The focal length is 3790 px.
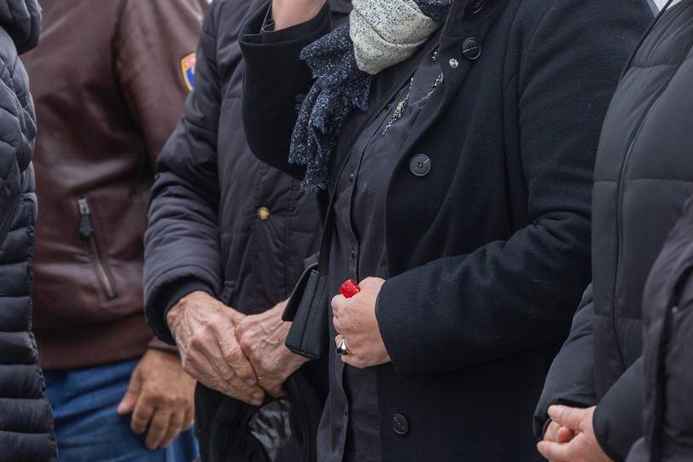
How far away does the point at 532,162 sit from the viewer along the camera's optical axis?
17.2ft

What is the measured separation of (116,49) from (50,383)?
26.0 inches

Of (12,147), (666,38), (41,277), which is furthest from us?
(41,277)

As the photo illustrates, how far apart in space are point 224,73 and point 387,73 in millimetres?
1059

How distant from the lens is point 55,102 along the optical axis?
24.0ft

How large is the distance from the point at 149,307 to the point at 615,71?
4.87 ft

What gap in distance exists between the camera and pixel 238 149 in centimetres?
650

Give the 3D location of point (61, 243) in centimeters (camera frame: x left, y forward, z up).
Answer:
(55, 727, -2)

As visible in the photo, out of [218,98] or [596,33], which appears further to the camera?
[218,98]

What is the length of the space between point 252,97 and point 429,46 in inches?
21.0

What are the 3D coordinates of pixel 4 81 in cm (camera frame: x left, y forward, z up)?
(53, 587, 23)

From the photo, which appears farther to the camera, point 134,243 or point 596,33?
point 134,243

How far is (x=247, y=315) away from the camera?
628cm

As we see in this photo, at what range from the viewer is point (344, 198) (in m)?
5.64

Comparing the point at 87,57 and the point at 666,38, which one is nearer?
the point at 666,38

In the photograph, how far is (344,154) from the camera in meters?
5.76

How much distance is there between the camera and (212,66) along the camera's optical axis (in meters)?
6.84

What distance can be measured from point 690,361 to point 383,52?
6.41 feet

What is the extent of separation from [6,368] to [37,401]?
117 mm

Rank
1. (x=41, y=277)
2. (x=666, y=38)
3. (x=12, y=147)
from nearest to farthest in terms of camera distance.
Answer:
(x=666, y=38) < (x=12, y=147) < (x=41, y=277)

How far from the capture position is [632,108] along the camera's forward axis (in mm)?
4667

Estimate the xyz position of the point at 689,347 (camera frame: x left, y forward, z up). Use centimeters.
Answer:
(-33, 372, -11)

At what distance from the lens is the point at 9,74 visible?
5.93m
